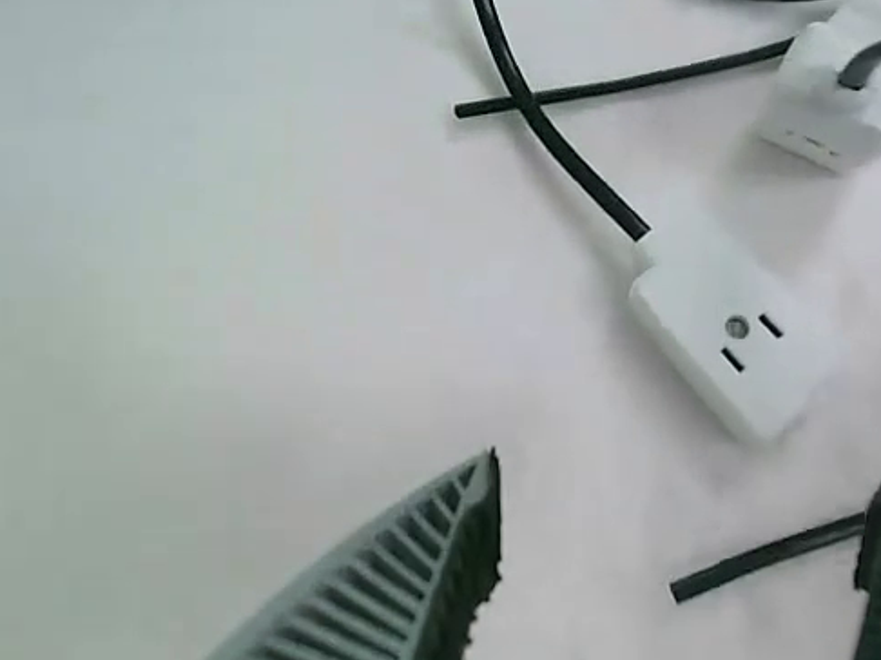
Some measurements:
the plug at (745, 343) overall length	5.5 cm
the plug at (745, 343) physical width	3.2 cm
the plug at (745, 343) range from camera	19.4 cm
